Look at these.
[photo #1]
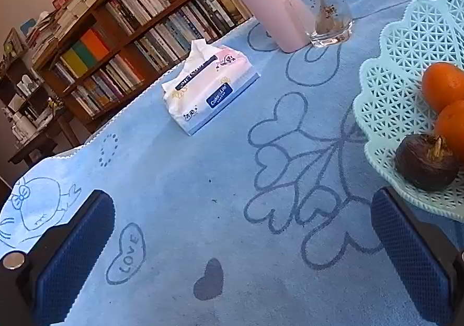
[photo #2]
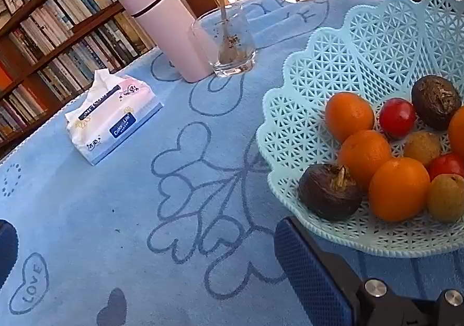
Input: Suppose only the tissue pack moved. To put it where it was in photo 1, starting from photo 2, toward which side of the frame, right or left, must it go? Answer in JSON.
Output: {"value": "right"}
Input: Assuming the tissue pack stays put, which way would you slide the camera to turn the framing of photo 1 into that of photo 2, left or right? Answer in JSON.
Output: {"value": "right"}
